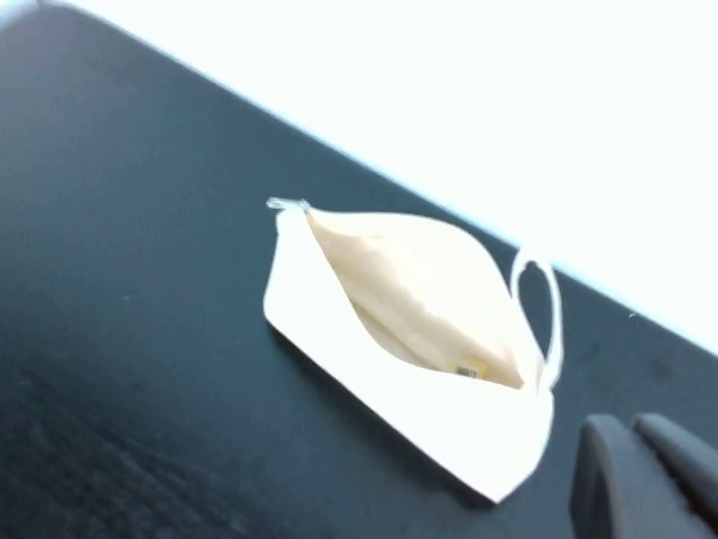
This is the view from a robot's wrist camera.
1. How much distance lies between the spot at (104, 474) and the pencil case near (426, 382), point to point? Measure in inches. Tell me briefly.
They're about 8.0 inches apart.
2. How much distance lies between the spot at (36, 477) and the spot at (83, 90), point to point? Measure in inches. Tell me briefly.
They're about 13.4 inches apart.
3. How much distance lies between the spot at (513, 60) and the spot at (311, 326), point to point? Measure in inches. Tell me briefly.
They're about 8.7 inches apart.
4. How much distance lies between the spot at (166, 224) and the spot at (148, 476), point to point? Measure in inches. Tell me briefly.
They're about 7.7 inches apart.
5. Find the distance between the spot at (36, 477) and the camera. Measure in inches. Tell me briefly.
Approximately 16.0 inches.
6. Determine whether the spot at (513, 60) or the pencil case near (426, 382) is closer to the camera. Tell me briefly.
The pencil case near (426, 382) is in front.
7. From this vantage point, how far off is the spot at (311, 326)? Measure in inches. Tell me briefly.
The camera is 17.2 inches from the spot at (311, 326).
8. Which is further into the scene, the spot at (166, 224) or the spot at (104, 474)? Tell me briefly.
The spot at (166, 224).
